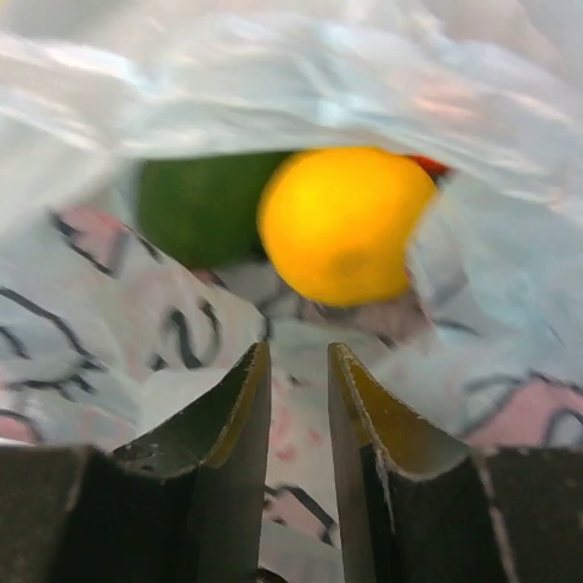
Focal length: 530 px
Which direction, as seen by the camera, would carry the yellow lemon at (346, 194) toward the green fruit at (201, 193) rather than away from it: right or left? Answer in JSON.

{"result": "left"}

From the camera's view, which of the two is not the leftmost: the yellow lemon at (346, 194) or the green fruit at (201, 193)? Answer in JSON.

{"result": "the yellow lemon"}

